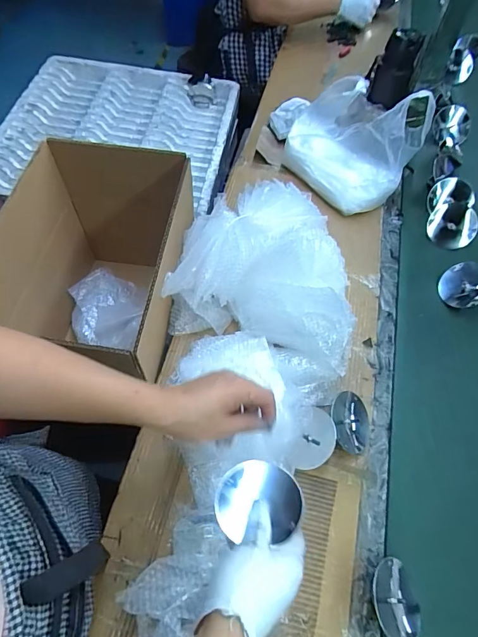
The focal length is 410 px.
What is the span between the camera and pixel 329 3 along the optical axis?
104.1cm

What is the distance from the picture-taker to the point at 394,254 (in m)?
0.763

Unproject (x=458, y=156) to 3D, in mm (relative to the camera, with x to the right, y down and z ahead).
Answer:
(457, -338, 859)

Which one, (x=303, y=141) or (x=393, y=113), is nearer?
(x=393, y=113)

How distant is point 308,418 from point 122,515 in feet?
0.913

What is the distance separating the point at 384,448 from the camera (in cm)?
58.8

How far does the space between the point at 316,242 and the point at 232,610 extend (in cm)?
45.3

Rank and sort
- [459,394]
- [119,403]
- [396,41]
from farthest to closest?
[396,41]
[459,394]
[119,403]

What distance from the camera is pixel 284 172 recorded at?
0.844 m

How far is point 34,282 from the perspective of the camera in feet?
2.817

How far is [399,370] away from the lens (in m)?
0.651

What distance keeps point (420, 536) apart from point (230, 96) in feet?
3.528

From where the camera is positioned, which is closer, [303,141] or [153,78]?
[303,141]

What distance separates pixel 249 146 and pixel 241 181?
89mm

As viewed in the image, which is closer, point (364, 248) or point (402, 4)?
point (364, 248)

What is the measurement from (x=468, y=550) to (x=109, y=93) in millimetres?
1251

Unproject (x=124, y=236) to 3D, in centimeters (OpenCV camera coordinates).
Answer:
(-25.3, -18.0, 90.7)

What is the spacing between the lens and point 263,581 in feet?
1.090

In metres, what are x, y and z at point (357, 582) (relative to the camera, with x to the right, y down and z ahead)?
(0.145, 0.324, 0.504)

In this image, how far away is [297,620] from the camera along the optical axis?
0.480 m

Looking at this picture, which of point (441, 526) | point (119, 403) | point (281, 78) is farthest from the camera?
point (281, 78)

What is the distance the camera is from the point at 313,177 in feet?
2.653

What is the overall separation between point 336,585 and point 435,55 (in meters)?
0.831
